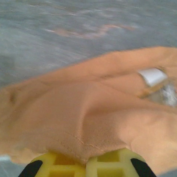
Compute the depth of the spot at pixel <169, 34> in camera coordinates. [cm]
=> Approximately 34.7cm.
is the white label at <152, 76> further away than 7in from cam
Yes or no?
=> yes
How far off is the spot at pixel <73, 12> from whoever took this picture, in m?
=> Its depth is about 0.220m.
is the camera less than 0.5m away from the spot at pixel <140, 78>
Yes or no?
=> yes
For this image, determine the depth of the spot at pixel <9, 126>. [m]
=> 0.177m from the camera.
